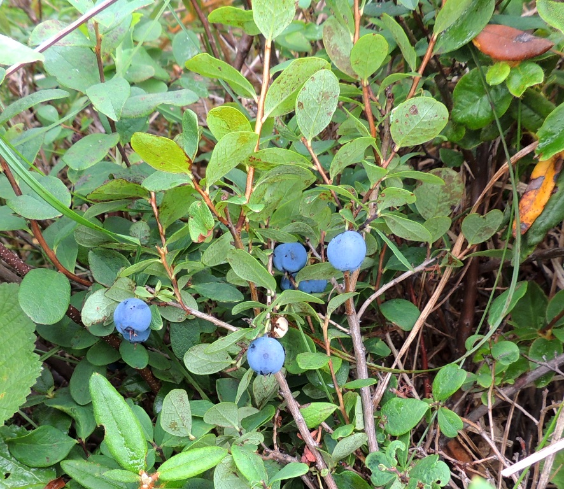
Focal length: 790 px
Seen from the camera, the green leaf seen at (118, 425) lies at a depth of 20.5 cm.
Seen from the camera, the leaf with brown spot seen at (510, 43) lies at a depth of 22.9 cm.
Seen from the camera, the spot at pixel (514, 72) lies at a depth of 22.8 cm.
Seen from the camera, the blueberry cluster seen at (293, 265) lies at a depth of 23.1 cm.
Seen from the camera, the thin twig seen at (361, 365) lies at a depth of 23.2 cm.
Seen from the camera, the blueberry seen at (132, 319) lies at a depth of 21.4 cm.
